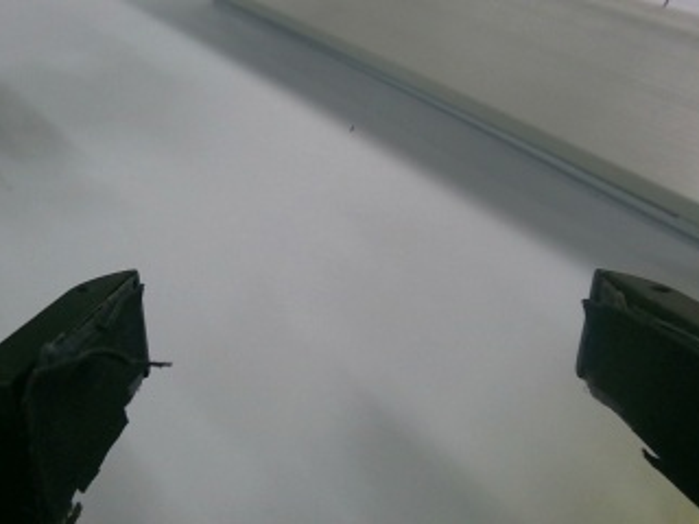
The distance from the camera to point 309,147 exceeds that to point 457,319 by 6 cm.
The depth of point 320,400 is 16 cm.
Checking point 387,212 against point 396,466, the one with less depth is point 396,466.
